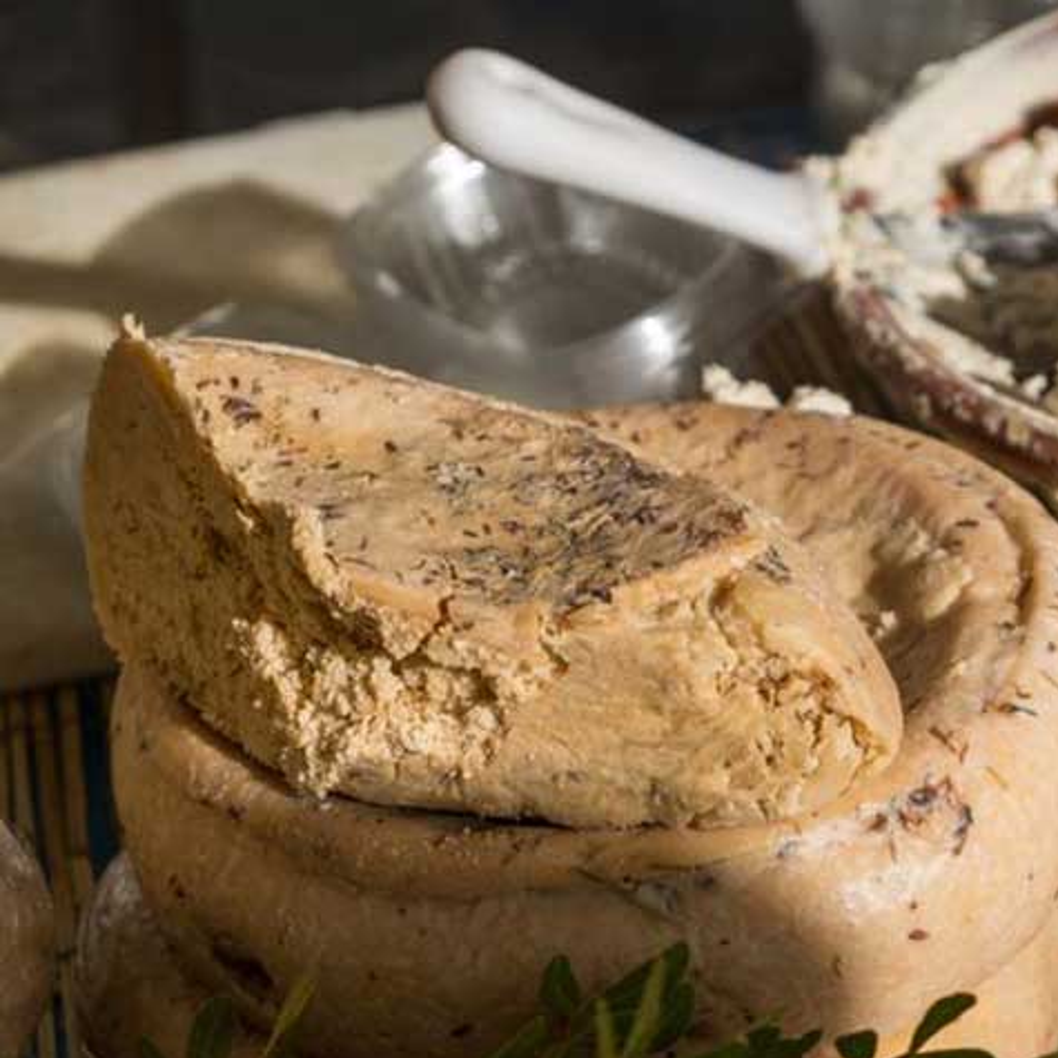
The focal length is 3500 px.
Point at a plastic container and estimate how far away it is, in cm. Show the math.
Pixel: (546, 288)
Opposite edges: (341, 252), (769, 319)
Apparent size = √((769 - 341)² + (319 - 252)²) = 433 px
Real size ≈ 11.7 cm
Depth = focal length · real size / apparent size = 3500 · 11.7 / 433 = 94.6 cm
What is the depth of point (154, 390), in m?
0.618
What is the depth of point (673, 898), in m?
0.590
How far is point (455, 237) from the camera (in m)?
0.966
